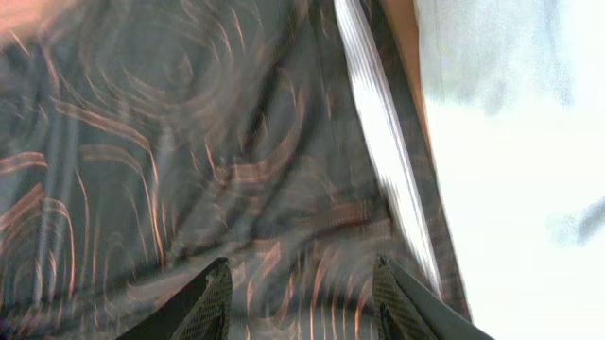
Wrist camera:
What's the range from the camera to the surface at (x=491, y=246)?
Close to 18.8 cm.
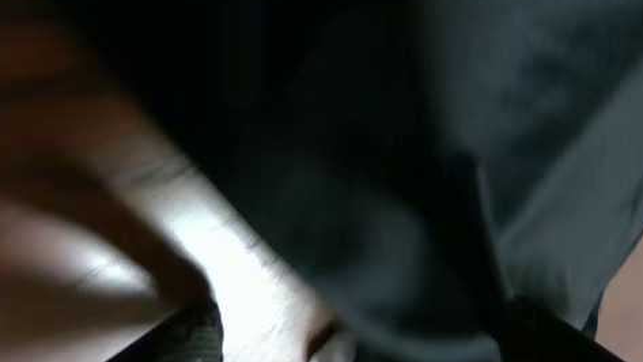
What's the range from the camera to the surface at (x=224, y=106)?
Close to 8.0 cm.
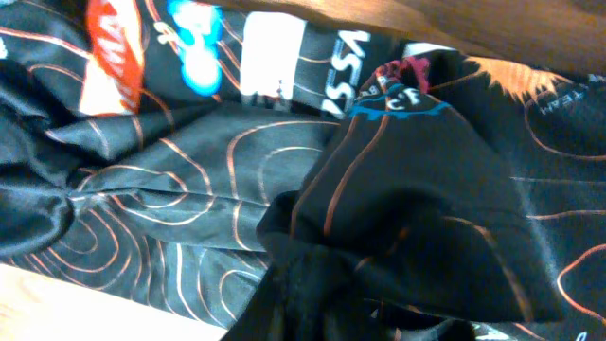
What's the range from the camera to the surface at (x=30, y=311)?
Close to 24.9 cm.
